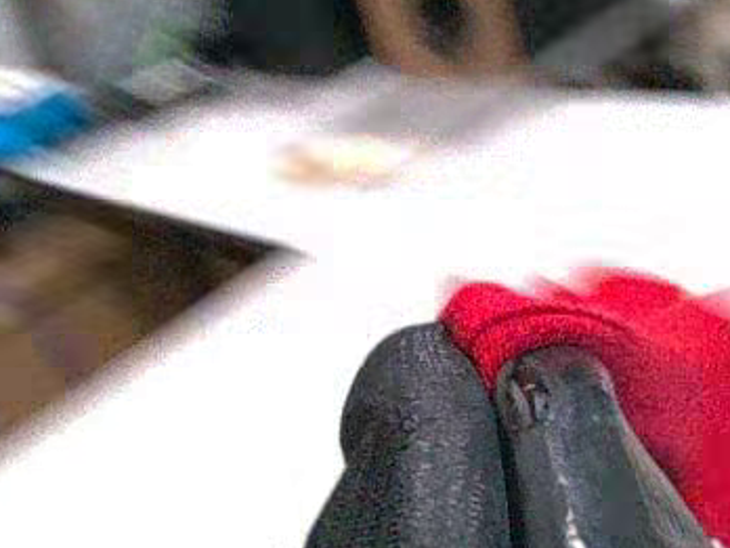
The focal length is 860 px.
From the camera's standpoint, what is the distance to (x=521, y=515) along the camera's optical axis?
0.211 ft

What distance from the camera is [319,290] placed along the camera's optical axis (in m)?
0.685

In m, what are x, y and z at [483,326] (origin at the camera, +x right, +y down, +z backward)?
(0.012, 0.005, -0.086)

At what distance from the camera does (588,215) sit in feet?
2.140

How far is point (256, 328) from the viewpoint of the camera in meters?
0.666

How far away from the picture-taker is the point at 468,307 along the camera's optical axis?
91mm

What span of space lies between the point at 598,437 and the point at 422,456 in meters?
0.015

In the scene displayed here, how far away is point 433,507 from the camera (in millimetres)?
61

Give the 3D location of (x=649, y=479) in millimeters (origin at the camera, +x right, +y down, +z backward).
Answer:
(22, 16, -65)

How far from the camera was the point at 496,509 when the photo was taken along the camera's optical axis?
6.4cm

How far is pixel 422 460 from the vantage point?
0.217 ft

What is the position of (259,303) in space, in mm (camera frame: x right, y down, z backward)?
(-87, 25, -703)

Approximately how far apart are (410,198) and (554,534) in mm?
727

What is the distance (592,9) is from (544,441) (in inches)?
38.59

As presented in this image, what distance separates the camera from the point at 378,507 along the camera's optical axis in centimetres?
6.3

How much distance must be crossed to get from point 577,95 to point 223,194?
0.382 m

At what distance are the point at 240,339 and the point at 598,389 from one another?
1.967ft
